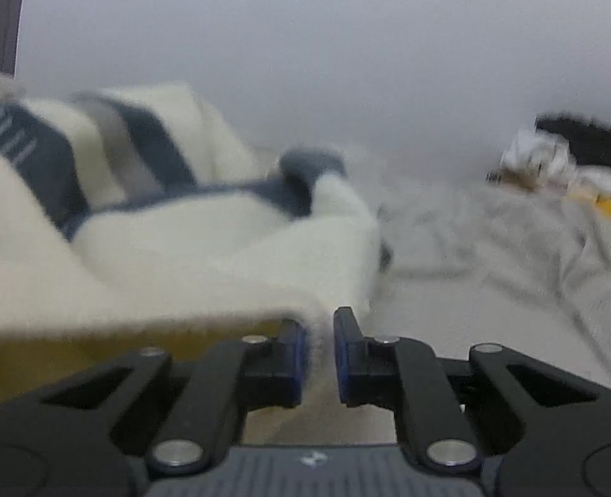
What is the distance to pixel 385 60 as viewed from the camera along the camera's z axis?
116.6 centimetres

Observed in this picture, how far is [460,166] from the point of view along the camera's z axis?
124.8cm

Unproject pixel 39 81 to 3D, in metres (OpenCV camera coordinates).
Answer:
(-0.857, -0.514, 1.276)

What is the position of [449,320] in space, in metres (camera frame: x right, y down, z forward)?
(0.136, 0.070, 0.436)

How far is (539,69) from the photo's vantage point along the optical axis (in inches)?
43.97

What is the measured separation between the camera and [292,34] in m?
1.17

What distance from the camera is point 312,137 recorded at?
4.162 ft

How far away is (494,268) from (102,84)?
3.984ft

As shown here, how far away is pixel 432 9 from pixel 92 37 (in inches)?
38.53

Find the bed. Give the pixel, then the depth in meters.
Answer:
[497, 270], 0.530 meters

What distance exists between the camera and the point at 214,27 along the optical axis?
1.18 m

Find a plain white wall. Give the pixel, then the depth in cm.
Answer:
[371,5], 111.3 cm

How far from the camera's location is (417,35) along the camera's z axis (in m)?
1.13

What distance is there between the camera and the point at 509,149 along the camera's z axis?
110.2 cm

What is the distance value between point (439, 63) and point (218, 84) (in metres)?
0.60

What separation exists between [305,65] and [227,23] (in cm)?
24.6

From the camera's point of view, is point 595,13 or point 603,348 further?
point 595,13

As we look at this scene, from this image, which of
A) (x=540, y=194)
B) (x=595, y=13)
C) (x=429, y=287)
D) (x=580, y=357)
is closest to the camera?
(x=580, y=357)

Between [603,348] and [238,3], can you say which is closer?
[603,348]
